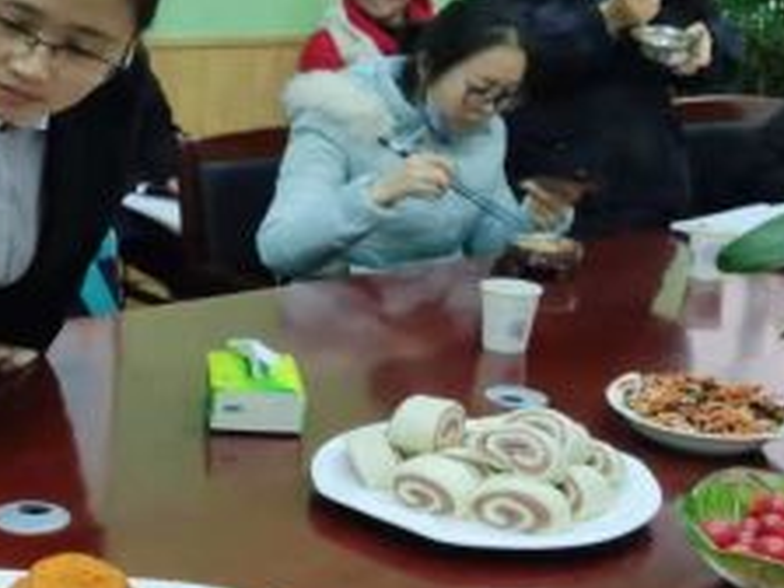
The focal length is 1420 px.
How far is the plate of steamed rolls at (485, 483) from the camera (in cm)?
123.9
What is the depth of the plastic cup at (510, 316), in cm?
172.6
